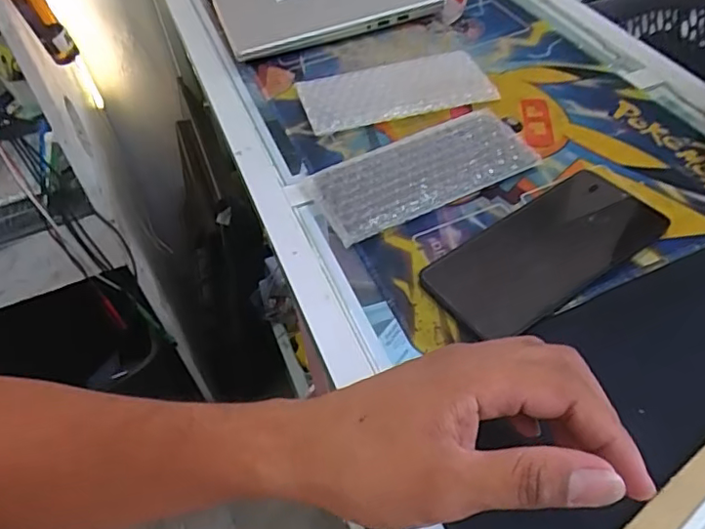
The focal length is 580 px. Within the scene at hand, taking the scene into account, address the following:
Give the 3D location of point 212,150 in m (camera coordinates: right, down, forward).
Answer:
(-0.322, -0.262, 1.335)

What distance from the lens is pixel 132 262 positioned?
3.233ft

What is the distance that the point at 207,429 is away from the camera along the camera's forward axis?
27.4 cm

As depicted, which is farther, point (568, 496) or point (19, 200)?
point (19, 200)

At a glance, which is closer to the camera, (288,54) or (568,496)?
(568,496)

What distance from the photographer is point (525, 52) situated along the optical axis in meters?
0.560

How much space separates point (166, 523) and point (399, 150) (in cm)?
119.7

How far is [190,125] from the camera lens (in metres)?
1.325

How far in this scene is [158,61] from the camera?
123.3cm

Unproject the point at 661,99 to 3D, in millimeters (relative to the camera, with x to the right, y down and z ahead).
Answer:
(263, -141, 494)

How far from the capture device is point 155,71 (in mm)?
1264

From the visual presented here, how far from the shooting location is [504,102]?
1.660ft

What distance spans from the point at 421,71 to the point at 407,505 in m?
0.416

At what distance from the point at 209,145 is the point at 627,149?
3.408 feet

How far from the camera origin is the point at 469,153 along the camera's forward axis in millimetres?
453

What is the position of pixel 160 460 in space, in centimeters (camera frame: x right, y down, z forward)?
(-9.1, 9.3, 27.5)

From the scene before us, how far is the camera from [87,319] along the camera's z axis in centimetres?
102.1

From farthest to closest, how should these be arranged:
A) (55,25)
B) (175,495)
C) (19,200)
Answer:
(19,200), (55,25), (175,495)

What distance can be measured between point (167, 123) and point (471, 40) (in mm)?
982

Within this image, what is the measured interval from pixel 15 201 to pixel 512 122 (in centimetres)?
78.7

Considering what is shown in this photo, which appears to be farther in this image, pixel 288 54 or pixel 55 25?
pixel 55 25

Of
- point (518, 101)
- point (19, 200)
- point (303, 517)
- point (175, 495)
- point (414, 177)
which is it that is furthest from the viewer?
point (303, 517)

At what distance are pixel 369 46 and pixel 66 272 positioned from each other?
2.094ft
